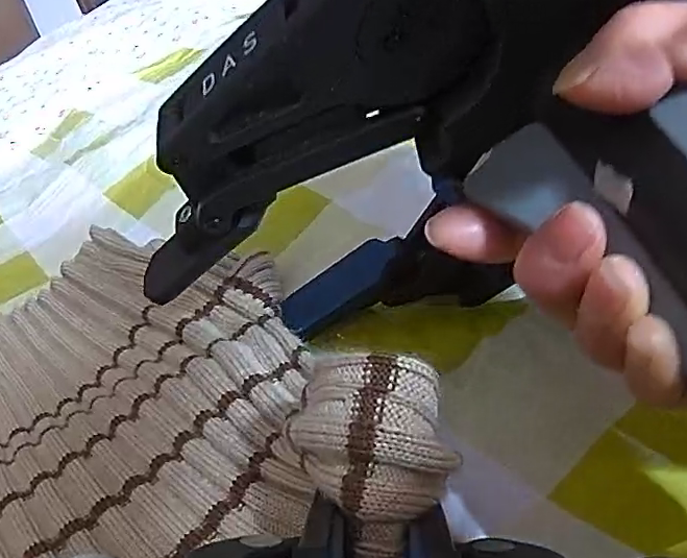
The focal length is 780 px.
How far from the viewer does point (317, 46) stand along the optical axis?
0.541ft

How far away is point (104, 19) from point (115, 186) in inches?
29.25

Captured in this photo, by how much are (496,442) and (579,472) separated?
1.04 inches

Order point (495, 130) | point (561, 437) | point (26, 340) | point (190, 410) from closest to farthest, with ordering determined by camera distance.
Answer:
point (495, 130)
point (561, 437)
point (190, 410)
point (26, 340)

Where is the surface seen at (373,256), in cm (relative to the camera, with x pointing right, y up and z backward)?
(1.0, 0.7, -25.2)

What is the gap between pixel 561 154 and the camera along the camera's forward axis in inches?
6.57

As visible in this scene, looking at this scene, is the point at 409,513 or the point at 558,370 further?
the point at 558,370

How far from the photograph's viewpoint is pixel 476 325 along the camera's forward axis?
252mm

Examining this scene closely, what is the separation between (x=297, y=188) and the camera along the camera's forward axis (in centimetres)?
35.4

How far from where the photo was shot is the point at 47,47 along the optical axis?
1040 millimetres

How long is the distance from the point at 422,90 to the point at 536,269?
0.05 meters

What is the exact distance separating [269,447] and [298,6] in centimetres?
11.4

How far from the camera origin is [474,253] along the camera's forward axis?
0.19 meters

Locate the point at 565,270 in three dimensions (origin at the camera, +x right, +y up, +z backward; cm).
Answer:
(4.5, 0.2, -15.4)

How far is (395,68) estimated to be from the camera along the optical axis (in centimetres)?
17.3

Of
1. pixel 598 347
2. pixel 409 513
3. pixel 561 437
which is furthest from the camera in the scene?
pixel 561 437

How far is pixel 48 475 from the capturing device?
23.2 cm

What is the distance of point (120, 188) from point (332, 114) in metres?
0.29

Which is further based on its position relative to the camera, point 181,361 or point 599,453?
point 181,361

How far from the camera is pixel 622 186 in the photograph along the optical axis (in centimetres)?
14.9

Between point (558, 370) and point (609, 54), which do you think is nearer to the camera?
point (609, 54)

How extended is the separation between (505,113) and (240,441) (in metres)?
0.11

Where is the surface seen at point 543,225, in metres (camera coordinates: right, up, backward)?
(0.042, 0.011, -0.161)
